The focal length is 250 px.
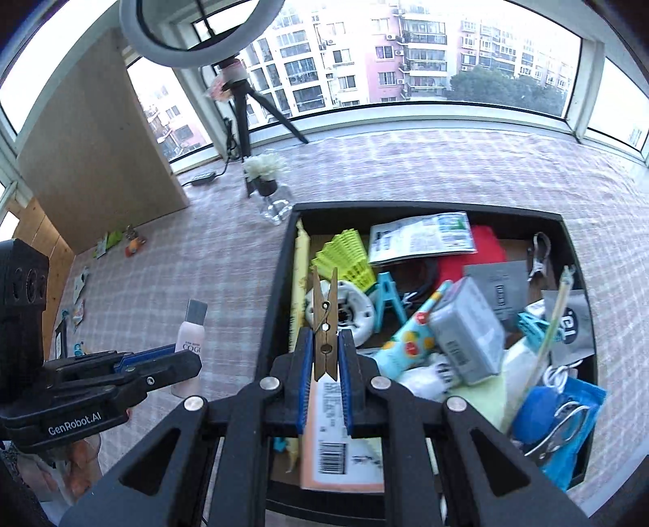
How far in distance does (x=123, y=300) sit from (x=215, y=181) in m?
0.290

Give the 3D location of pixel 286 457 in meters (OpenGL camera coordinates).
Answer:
(-0.038, -0.185, -0.195)

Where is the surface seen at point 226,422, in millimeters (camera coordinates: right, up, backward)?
(-30, -47, -63)

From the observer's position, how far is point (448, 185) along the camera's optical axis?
316mm

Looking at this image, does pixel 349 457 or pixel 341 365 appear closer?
pixel 341 365

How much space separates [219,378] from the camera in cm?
25.1

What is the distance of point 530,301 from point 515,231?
0.087 m

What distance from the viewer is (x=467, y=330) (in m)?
0.138

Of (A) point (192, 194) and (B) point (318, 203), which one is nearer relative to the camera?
(B) point (318, 203)

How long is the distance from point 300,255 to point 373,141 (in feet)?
0.917

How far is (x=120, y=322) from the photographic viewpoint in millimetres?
323

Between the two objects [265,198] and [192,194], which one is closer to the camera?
[265,198]

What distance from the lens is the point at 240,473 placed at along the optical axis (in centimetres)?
4.1

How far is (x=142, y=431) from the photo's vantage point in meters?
0.226

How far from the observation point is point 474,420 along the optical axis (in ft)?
0.181

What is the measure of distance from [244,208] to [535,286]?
1.387 ft

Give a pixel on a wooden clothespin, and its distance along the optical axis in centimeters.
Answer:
(326,324), 12.2 centimeters

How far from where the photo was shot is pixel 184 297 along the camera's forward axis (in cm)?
31.5
